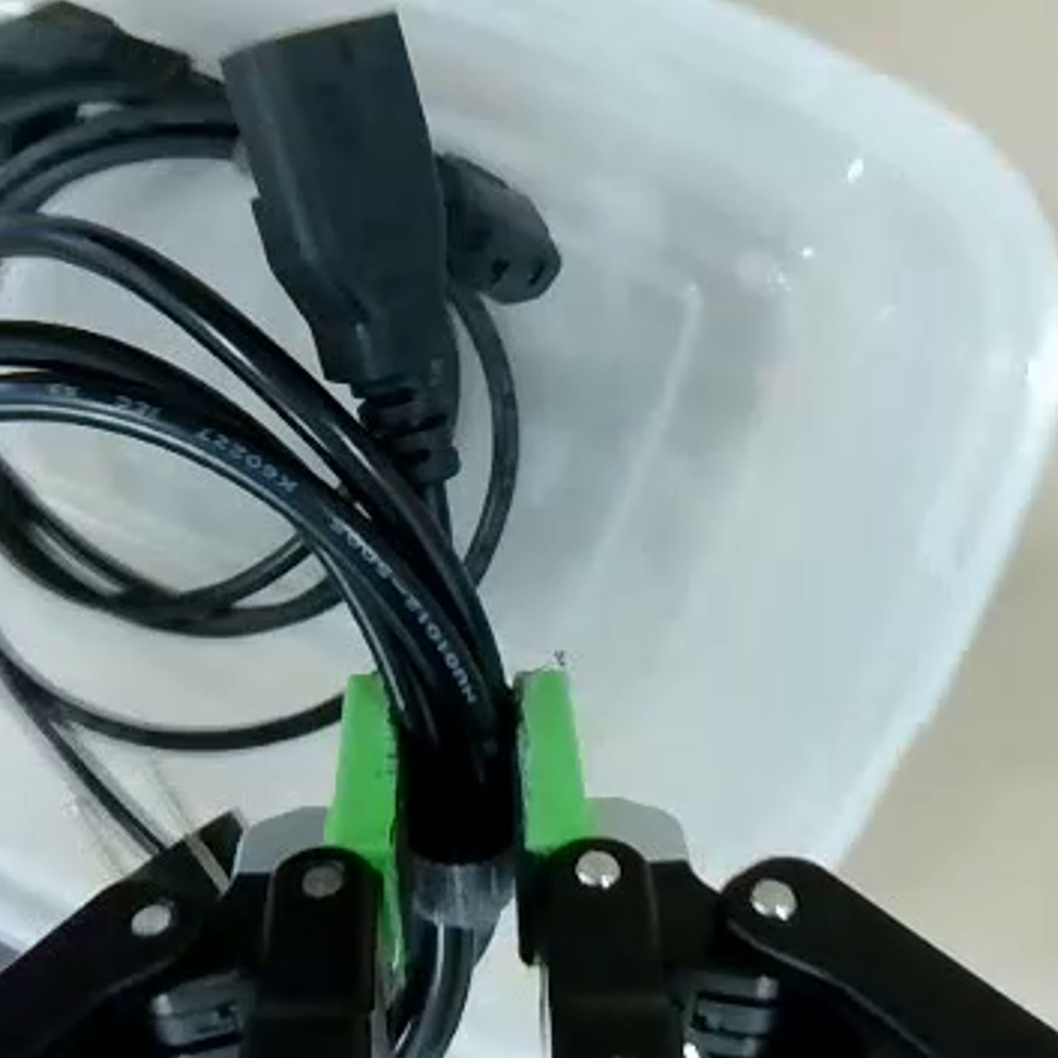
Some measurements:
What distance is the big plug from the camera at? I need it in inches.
4.8 inches

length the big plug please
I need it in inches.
2.3 inches

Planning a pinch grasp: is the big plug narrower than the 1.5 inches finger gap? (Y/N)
Y

